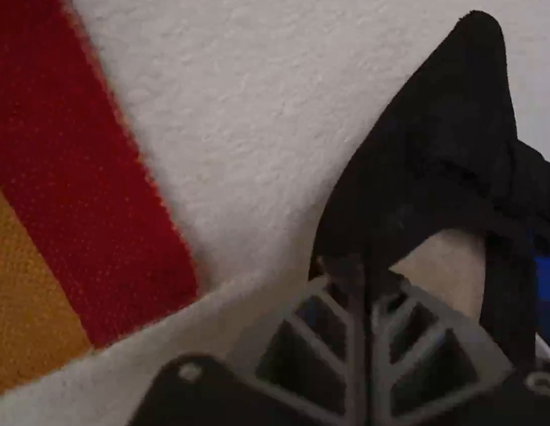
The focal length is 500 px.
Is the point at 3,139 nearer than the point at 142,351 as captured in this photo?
Yes

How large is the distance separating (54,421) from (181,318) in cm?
8.1

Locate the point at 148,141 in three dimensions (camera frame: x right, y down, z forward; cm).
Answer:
(-4.4, -2.4, 17.4)

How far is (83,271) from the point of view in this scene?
17.9 centimetres

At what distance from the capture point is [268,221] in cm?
21.6

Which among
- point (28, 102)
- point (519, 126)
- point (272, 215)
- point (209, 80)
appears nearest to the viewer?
point (28, 102)

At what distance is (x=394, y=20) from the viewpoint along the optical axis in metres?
0.178

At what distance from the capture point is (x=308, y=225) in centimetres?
22.5

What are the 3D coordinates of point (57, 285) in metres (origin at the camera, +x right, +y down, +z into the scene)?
(-0.075, 0.025, 0.178)

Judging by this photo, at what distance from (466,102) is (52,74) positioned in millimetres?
146

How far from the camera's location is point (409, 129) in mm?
184

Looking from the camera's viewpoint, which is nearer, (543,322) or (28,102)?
(28,102)

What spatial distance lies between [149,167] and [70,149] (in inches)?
1.23

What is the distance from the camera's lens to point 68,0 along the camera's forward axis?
0.431 ft

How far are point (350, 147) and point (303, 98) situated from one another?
35mm

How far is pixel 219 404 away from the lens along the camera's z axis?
0.261ft

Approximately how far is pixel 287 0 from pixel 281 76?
2.8cm

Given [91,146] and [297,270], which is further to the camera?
[297,270]

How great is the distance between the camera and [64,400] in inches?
9.22

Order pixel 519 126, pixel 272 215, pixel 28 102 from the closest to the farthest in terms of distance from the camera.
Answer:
pixel 28 102, pixel 272 215, pixel 519 126

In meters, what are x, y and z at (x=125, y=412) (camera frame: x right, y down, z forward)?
(-0.074, 0.098, 0.255)

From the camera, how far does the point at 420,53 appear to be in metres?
0.191

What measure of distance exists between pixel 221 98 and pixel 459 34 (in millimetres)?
101
